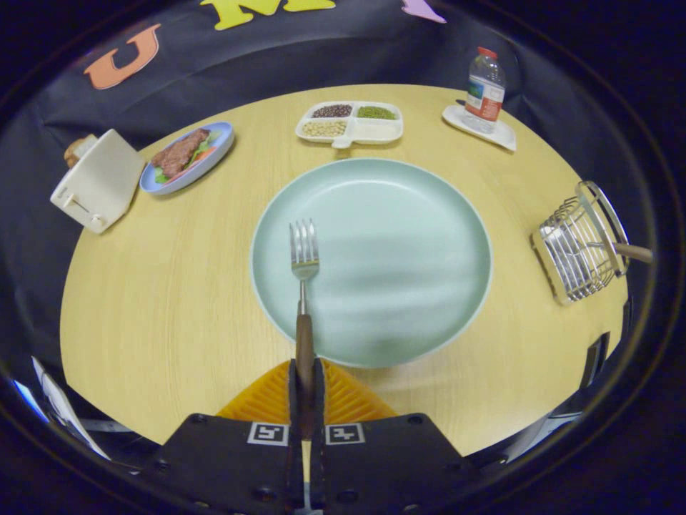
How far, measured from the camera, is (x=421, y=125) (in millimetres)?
300

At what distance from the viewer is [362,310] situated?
171 mm

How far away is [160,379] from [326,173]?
11.82 inches

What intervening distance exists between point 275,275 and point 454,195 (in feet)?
0.596

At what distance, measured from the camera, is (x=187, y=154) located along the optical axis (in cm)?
28.3

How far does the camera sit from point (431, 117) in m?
0.316

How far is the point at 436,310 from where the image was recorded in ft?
0.534

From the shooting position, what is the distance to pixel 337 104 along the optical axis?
0.333 meters

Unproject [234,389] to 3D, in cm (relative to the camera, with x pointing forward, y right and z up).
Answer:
(14.4, -8.6, -12.6)

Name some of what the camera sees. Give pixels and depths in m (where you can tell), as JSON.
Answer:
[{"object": "wooden handle", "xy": [633, 252]}, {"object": "wire cutlery holder", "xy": [579, 243]}, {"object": "white toaster", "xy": [97, 182]}, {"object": "water bottle", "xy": [483, 89]}, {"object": "fork", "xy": [304, 275], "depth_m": 0.183}, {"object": "round wooden table", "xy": [172, 286], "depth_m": 0.194}]

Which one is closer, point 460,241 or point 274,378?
point 274,378

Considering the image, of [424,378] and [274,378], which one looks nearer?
[274,378]

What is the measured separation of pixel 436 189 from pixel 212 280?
241 millimetres

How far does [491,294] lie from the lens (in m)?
0.172

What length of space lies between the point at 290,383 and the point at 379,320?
8.7 cm

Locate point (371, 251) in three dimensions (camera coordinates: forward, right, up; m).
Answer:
(0.195, 0.024, 0.006)

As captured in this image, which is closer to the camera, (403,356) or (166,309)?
(403,356)

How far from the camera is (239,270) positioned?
0.201 metres
